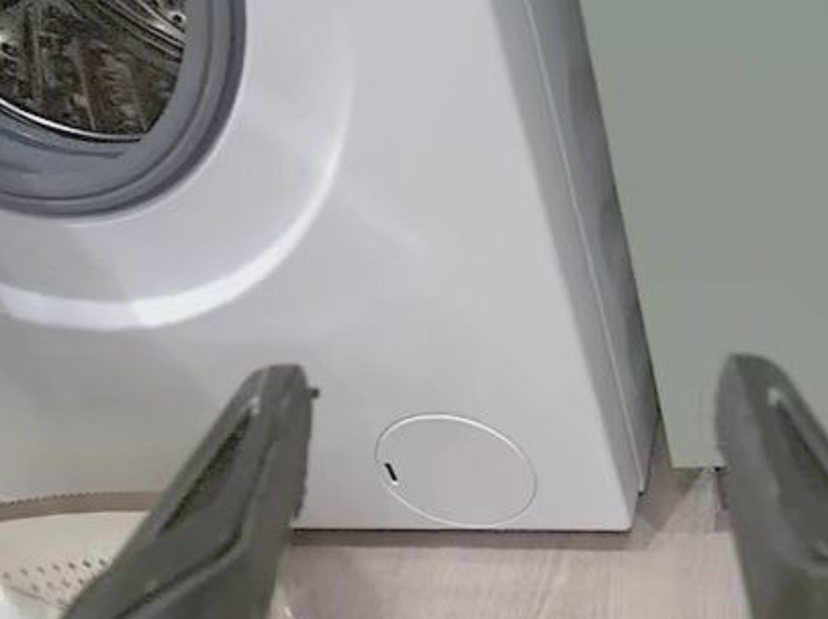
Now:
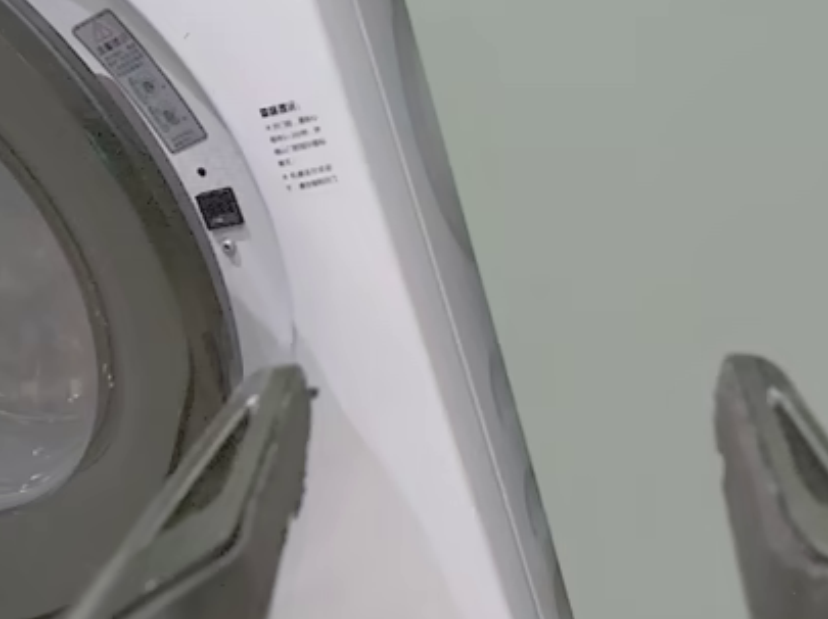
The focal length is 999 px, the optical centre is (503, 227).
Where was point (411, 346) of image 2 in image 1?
[487, 43]
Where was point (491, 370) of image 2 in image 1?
[574, 80]
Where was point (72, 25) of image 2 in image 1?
out of view
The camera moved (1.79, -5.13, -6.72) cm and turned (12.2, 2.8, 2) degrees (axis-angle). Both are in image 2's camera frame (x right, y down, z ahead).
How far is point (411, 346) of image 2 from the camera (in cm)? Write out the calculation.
Same point in image 1: (487, 43)
Lens distortion: small
With the camera's turn undone = (487, 43) rotated by (-12.2, -2.8, -2) degrees = (436, 259)
Disparity in y = 259 - 346 = -87 px
Pixels from centre = 259 - 227 = 32 px
Depth = (focal length · move down - pixels from centre · move ahead) / disparity = (999 · (-5.13) - 32 · (-6.72)) / (-87) = (-5124.87 - (-215.04)) / (-87) = -4909.83 / (-87) = 56.4 cm
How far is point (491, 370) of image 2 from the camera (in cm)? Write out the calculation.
Same point in image 1: (574, 80)
Lens distortion: small
With the camera's turn undone = (574, 80) rotated by (-12.2, -2.8, -2) degrees = (523, 292)
Disparity in y = 292 - 370 = -78 px
Pixels from centre = 292 - 227 = 65 px
Depth = (focal length · move down - pixels from centre · move ahead) / disparity = (999 · (-5.13) - 65 · (-6.72)) / (-78) = (-5124.87 - (-436.8)) / (-78) = -4688.07 / (-78) = 60.1 cm
